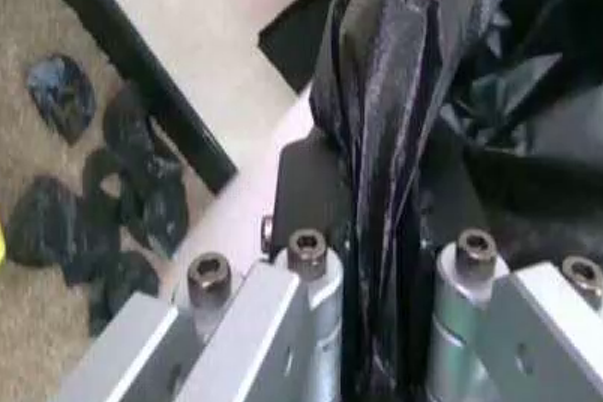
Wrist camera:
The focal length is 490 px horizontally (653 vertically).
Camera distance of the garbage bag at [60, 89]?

approximately 0.450 m

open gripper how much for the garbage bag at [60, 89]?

approximately 0.050 m

